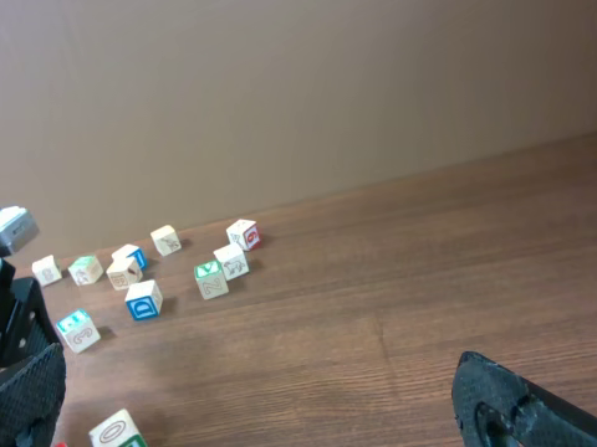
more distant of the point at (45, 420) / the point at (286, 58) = point at (286, 58)
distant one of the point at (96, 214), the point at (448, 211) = point at (96, 214)
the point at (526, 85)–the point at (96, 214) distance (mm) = 665
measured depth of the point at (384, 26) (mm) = 538
